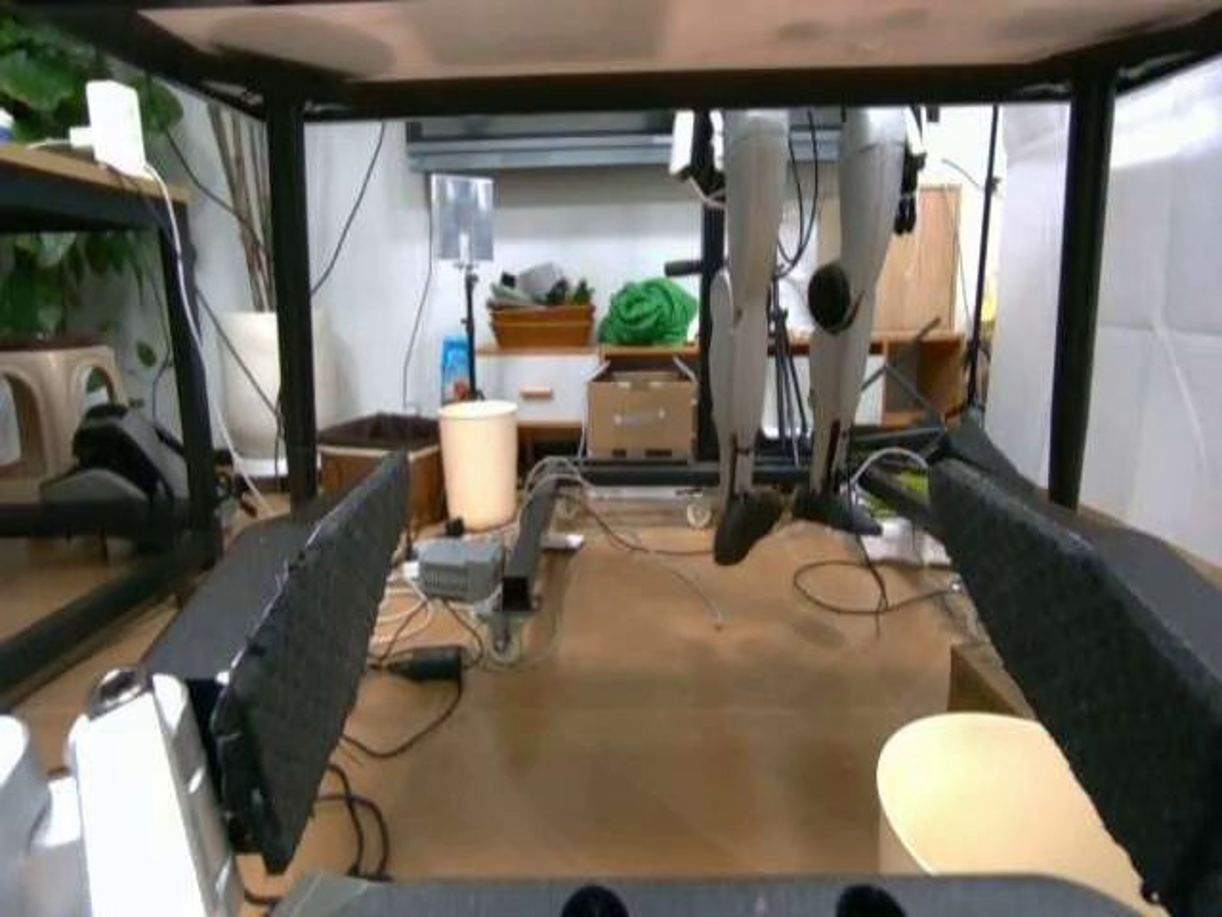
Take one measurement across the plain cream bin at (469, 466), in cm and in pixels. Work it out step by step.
Real size ≈ 21.4 cm
Opposite edges: (443, 466), (516, 466)
Apparent size = 516 - 443 = 73 px
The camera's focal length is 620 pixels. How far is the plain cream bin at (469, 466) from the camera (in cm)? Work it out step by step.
Distance = focal length × real size / apparent size = 620 × 21.4 / 73 = 181.8 cm
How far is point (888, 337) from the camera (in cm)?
223.9
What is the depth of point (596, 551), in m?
1.72
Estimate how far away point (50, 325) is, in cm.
206.0
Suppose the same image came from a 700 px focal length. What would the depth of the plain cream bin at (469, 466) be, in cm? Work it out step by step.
Distance = focal length × real size / apparent size = 700 × 21.4 / 73 = 205.2 cm
